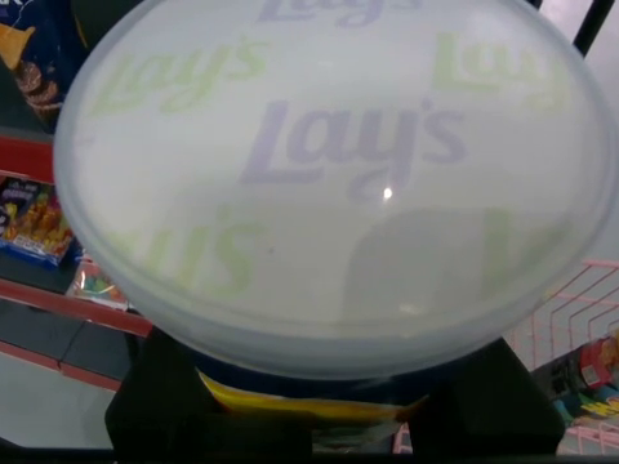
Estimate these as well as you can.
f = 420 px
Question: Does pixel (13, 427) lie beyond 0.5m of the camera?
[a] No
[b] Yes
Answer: [b]

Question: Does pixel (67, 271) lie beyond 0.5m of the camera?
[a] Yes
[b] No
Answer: [a]

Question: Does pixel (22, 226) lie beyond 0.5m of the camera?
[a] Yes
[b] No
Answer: [a]

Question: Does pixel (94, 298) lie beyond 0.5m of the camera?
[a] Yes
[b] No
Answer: [a]

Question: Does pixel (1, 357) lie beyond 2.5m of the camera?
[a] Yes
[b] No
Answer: [b]

